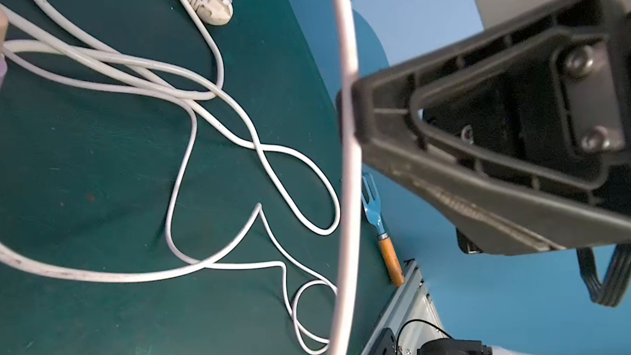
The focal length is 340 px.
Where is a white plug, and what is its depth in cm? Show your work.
Position in the image: (212, 6)
Edges: (194, 9), (232, 5)
Size in pixels = √((232 - 194)² + (9 - 5)²) = 38 px
Physical size ≈ 4.4 cm
Distance = focal length · physical size / size in pixels = 340 · 4.4 / 38 = 39.4 cm
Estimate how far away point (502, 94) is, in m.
0.100
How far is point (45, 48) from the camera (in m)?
0.247
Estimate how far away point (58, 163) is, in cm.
23.9
